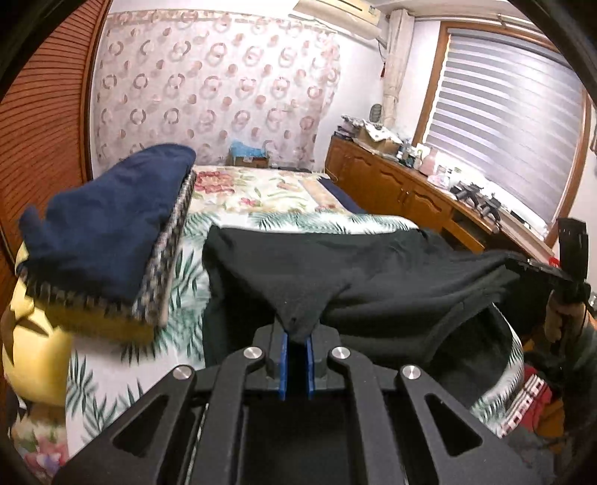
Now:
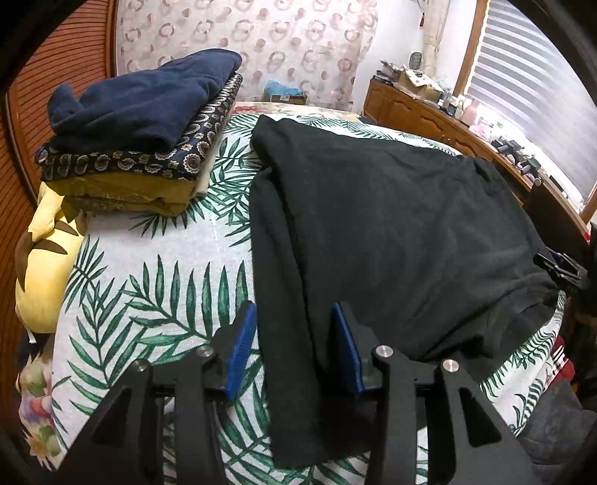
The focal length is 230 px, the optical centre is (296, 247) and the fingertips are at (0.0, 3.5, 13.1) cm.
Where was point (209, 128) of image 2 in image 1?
[162, 269]
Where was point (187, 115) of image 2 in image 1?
[142, 263]
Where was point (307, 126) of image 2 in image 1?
[256, 232]
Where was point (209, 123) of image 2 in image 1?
[161, 264]
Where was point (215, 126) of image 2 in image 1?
[168, 266]
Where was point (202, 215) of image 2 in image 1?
[165, 346]
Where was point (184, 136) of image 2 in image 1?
[142, 284]
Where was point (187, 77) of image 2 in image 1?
[139, 207]
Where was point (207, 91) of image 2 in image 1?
[157, 227]
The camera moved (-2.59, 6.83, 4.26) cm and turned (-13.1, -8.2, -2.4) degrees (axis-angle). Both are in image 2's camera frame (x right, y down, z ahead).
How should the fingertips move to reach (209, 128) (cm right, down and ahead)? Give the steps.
In image 1: (162, 269)
Lens distortion: too large to triangulate
Depth by eye: about 15.8 cm
Right of the camera: about -7.1 cm
Down from the camera: about -9.6 cm
From the fingertips = (right, down, depth) - fingertips = (-7.1, -9.6, 15.8) - (0.0, 3.5, 13.1) = (-7.1, -13.1, 2.7) cm
Between the fingers? no
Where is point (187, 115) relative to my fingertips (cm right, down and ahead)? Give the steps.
In image 1: (142, 263)
Lens distortion: too large to triangulate
Depth by eye: about 13.6 cm
Right of the camera: about -8.1 cm
Down from the camera: about -9.8 cm
From the fingertips = (right, down, depth) - fingertips = (-8.1, -9.8, 13.6) - (0.0, 3.5, 13.1) = (-8.1, -13.3, 0.5) cm
Between the fingers? no
